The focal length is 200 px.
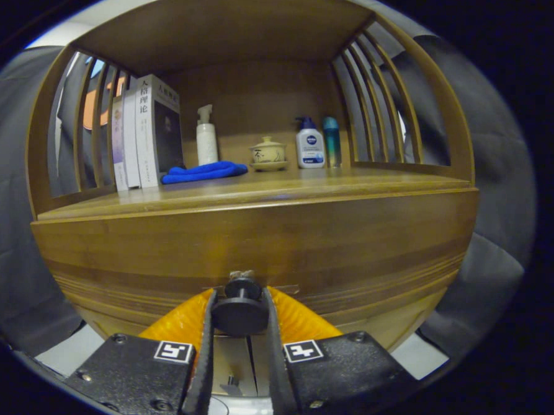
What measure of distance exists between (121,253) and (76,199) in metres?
0.218

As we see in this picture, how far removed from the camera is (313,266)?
0.144 meters

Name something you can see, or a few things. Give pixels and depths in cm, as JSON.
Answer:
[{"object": "round dark knob", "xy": [240, 311], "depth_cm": 10.5}, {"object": "folded blue cloth", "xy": [205, 171], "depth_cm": 35.5}, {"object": "countertop stand upright books", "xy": [147, 131], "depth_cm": 29.6}, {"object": "white spray bottle", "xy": [206, 138], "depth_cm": 42.6}, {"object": "lidded ceramic cup", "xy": [268, 153], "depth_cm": 43.0}, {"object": "slim blue bottle", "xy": [331, 140], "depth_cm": 48.8}]

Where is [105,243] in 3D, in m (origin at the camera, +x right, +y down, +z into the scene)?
(-0.146, 0.036, 0.122)

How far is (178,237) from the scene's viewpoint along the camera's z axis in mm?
129

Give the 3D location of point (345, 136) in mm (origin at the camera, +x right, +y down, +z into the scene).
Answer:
(199, -226, 507)

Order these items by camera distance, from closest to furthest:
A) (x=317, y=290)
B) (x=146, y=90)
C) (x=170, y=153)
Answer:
(x=317, y=290) < (x=146, y=90) < (x=170, y=153)

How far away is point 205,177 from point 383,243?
31.2cm

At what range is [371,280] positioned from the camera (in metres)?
0.151

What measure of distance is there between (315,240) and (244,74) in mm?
567

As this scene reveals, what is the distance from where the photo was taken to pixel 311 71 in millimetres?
459

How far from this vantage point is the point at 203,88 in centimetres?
43.6

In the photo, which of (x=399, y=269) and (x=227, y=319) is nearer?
(x=227, y=319)

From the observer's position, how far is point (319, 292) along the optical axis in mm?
149

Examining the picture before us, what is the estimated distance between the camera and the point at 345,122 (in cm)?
50.2

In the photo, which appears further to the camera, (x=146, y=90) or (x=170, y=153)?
(x=170, y=153)

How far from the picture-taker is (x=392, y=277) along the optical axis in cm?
15.3
